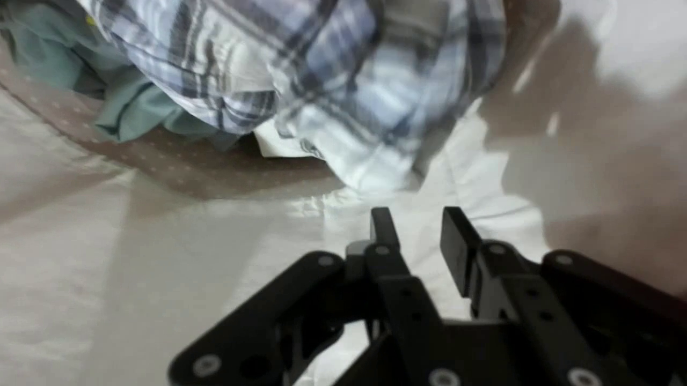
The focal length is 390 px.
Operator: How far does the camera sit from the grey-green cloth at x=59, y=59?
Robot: 280 mm
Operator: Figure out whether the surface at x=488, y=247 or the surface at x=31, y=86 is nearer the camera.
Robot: the surface at x=488, y=247
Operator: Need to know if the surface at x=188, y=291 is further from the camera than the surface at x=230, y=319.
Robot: yes
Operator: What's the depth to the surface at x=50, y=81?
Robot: 291 mm
